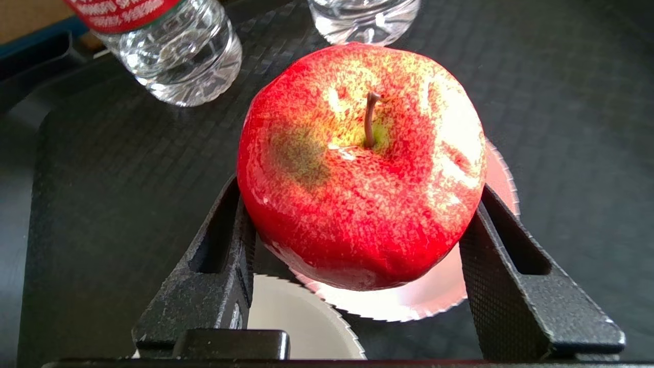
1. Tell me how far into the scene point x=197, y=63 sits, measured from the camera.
19.1 centimetres
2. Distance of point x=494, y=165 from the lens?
15.1 centimetres
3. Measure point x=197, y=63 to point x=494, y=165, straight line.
17.0 centimetres
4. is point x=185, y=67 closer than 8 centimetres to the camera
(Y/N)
N
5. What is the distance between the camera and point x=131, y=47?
17.2 centimetres
